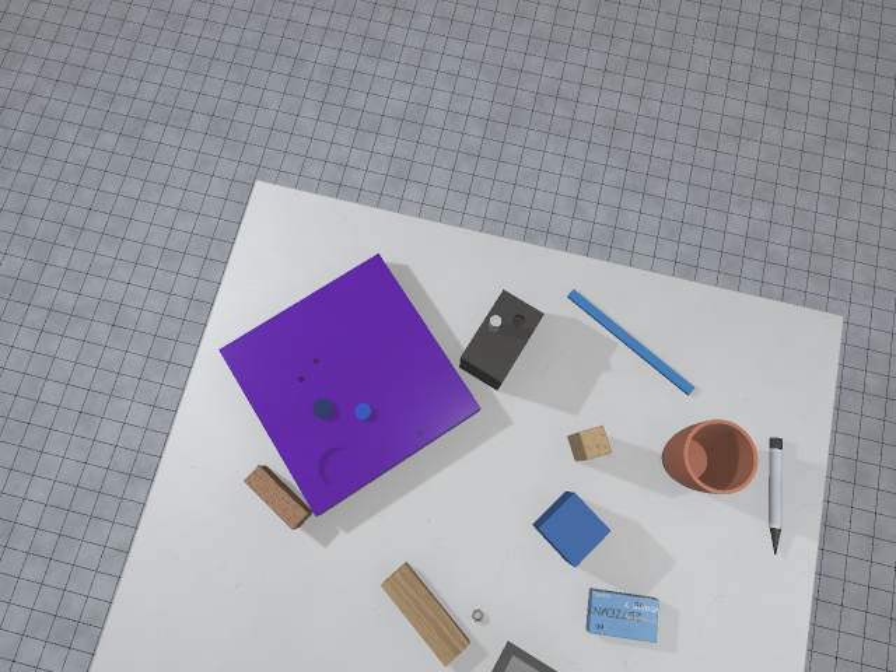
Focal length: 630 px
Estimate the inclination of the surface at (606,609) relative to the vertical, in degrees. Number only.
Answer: 90
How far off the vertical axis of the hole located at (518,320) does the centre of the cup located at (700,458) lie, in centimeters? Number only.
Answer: 20.5
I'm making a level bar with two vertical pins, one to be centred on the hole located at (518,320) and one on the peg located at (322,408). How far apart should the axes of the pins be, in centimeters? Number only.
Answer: 19.8
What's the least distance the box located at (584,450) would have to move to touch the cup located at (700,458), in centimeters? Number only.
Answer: 5.4
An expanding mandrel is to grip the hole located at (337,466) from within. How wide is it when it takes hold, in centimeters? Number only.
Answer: 3.6
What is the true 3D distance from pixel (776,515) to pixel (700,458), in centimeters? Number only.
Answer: 8.3
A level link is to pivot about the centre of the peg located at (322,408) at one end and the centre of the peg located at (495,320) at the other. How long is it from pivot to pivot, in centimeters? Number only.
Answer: 17.5
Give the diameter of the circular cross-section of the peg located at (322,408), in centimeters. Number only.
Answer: 1.8
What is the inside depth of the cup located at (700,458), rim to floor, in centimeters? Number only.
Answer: 7.9
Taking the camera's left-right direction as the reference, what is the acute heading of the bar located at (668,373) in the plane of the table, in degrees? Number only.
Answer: 41
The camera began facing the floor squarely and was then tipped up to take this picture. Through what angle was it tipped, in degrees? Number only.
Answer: 13
